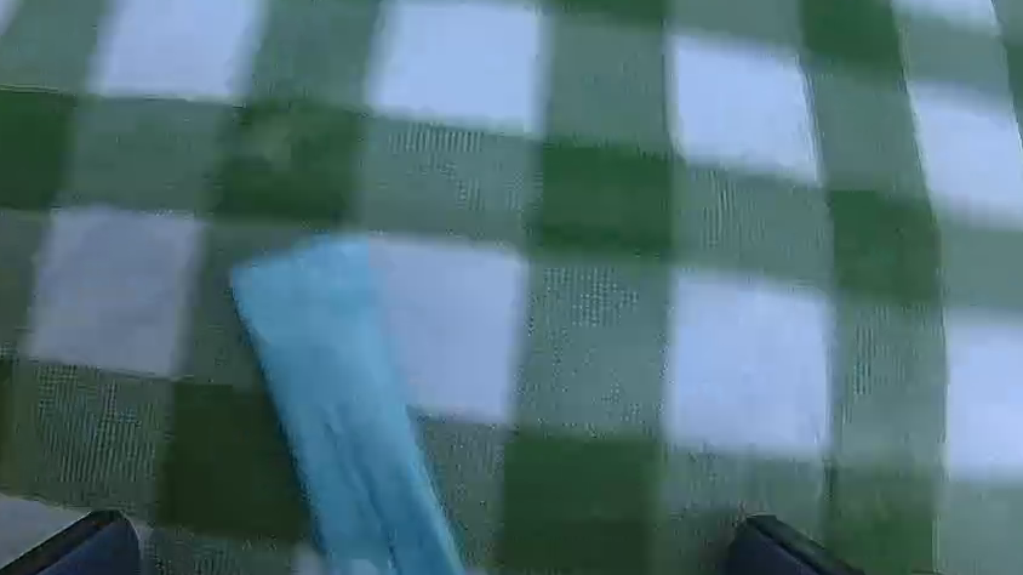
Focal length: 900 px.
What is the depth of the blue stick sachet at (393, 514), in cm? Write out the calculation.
Physical span ~ 2.2 cm
Opposite edges: (312, 542), (439, 499)
Apparent span = sqrt((439 - 312)**2 + (542 - 499)**2) = 134 px
Depth = focal length * physical span / apparent span = 900 * 2.2 / 134 = 14.8 cm
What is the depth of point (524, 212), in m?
0.17
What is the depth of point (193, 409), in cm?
15.4
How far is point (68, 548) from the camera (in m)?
0.12
